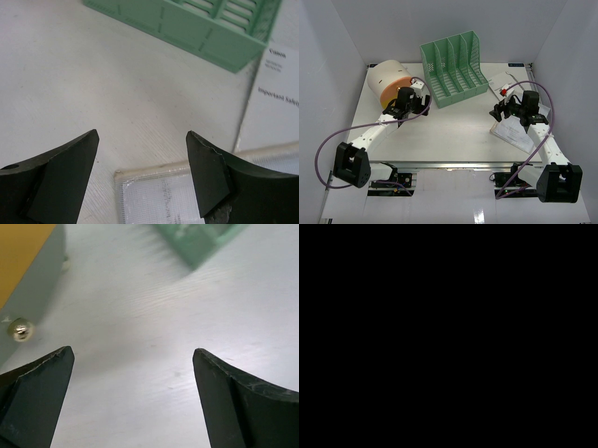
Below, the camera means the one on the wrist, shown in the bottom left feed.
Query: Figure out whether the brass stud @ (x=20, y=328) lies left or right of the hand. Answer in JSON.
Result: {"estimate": "left"}
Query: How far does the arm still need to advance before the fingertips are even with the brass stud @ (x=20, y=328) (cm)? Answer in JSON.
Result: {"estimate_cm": 5.5}
